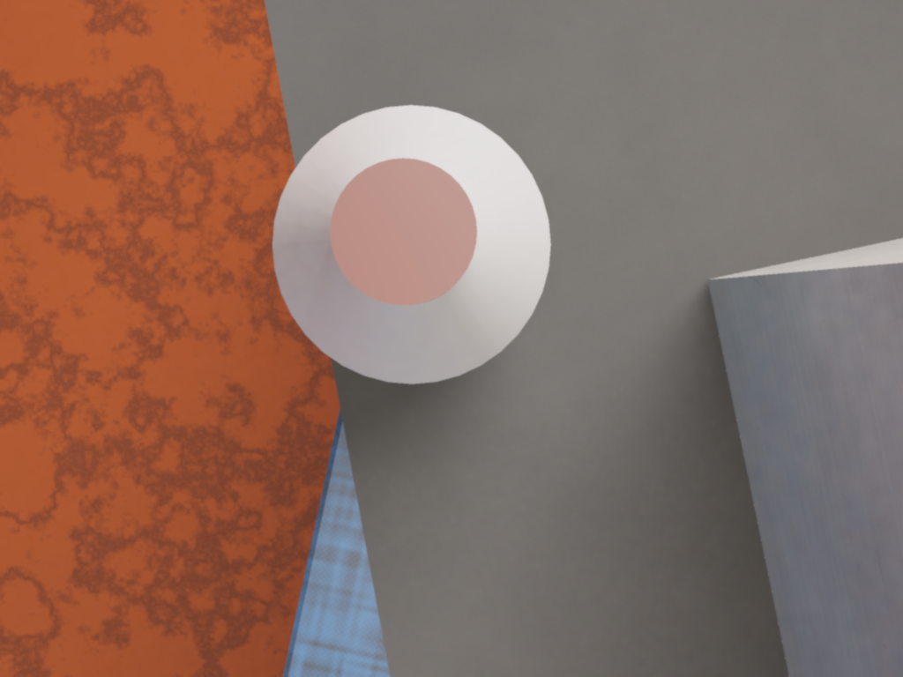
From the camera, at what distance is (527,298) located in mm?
299

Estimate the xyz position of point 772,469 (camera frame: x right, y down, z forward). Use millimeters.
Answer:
(106, 43, 399)

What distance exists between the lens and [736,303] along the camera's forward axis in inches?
15.70

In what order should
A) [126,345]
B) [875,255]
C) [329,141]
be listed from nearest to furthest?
[329,141] → [875,255] → [126,345]

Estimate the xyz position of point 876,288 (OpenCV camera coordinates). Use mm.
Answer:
(94, -11, 268)

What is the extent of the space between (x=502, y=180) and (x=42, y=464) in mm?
989

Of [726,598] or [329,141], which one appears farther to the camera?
[726,598]

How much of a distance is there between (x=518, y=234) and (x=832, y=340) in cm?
8.7

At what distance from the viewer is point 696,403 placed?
436mm

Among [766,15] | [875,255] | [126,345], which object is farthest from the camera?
[126,345]

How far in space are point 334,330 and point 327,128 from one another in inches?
6.27

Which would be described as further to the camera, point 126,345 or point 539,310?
point 126,345

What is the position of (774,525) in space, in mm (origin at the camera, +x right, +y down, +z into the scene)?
(110, 64, 412)

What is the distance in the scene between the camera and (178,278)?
1170 millimetres

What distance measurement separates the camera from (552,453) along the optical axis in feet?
1.431

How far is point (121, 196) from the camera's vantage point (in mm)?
1168

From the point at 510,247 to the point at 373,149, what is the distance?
0.129ft

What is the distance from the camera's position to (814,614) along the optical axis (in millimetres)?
384

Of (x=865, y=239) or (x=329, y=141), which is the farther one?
(x=865, y=239)

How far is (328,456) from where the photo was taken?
46.30 inches

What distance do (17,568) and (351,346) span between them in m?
0.995

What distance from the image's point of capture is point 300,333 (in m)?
1.172

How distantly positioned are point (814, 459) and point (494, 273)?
12.5cm
